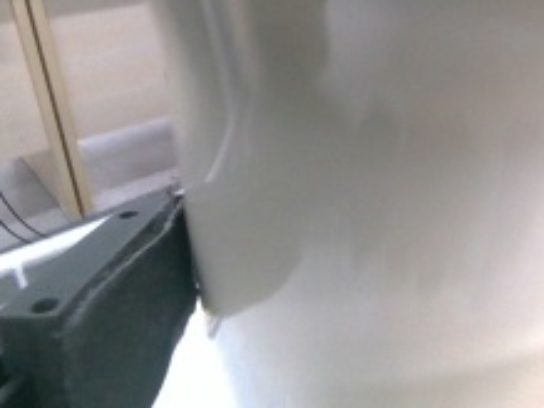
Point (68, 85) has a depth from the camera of 4.9 ft.
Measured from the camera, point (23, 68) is 4.6 ft away.
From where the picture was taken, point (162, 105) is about 5.7 ft away.
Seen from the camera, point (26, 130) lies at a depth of 4.9 ft.
